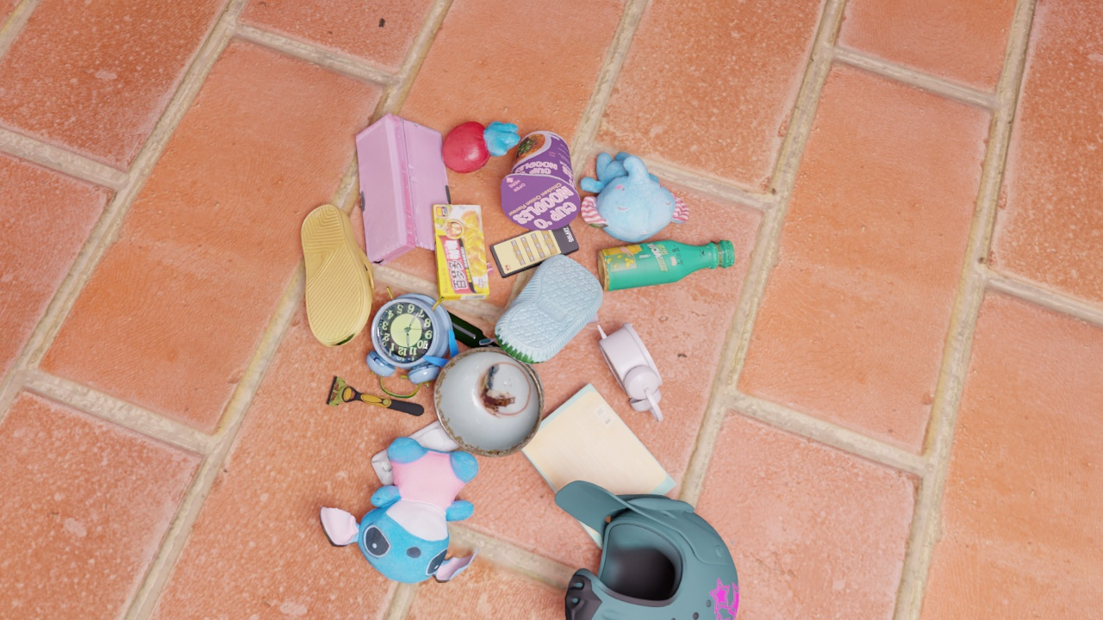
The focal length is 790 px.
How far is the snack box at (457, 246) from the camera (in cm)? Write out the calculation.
Edges: (456, 205), (465, 299)
Actual size across the view: about 14.6 cm
Apparent size = sqrt((465 - 456)^2 + (299 - 205)^2) = 94 px
Distance = focal length * actual size / apparent size = 790 * 14.6 / 94 = 122.7 cm
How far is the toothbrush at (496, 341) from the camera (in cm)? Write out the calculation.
Edges: (493, 343), (598, 316)
Actual size across the view: about 16.6 cm
Apparent size = sqrt((598 - 493)^2 + (343 - 316)^2) = 108 px
Distance = focal length * actual size / apparent size = 790 * 16.6 / 108 = 121.4 cm
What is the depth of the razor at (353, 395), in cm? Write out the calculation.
Edges: (331, 385), (421, 415)
Actual size across the view: about 14.1 cm
Apparent size = sqrt((421 - 331)^2 + (415 - 385)^2) = 95 px
Distance = focal length * actual size / apparent size = 790 * 14.1 / 95 = 117.3 cm
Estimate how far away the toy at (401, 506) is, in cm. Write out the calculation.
Edges: (320, 509), (473, 509)
Actual size across the view: about 21.0 cm
Apparent size = 473 - 320 = 153 px
Distance = focal length * actual size / apparent size = 790 * 21.0 / 153 = 108.4 cm
